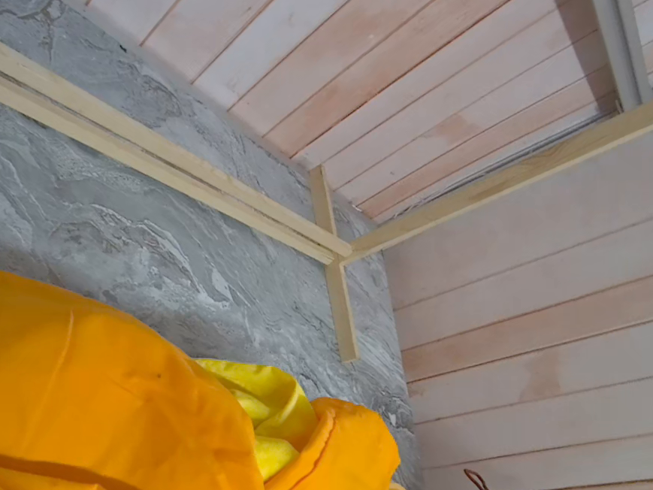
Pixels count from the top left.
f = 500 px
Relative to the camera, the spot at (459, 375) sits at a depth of 846 mm.
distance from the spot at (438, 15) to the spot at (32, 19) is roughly 434 mm
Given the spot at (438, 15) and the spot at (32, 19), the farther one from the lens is the spot at (438, 15).
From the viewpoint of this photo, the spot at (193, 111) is 570 mm away.
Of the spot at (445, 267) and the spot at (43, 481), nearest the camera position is the spot at (43, 481).
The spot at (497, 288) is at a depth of 864 mm.
